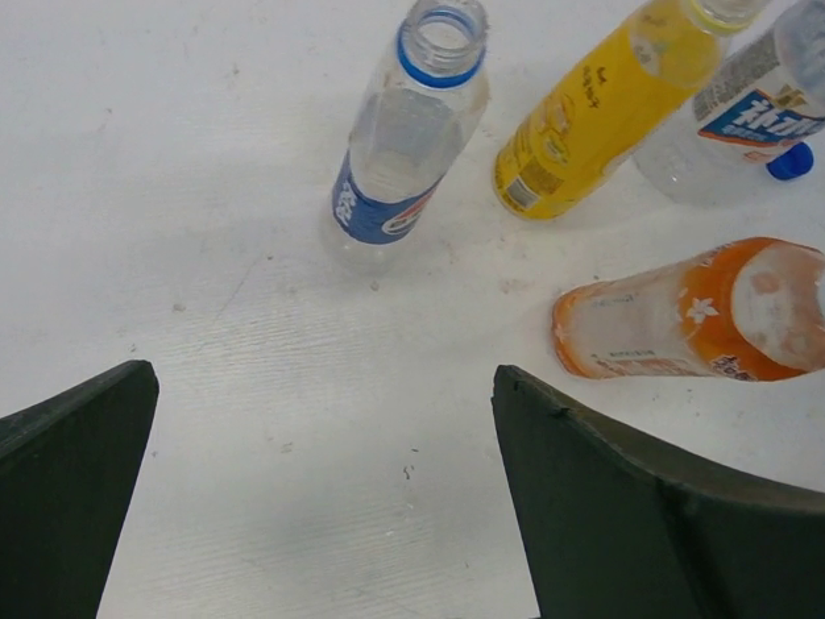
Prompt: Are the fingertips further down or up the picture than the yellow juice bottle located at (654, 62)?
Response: Down.

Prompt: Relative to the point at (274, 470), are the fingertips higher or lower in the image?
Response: Higher.

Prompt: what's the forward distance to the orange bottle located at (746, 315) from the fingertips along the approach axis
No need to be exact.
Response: 7 cm.

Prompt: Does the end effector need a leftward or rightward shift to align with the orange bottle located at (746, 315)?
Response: Right.

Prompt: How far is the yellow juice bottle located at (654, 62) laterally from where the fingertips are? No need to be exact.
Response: Right 14 cm.

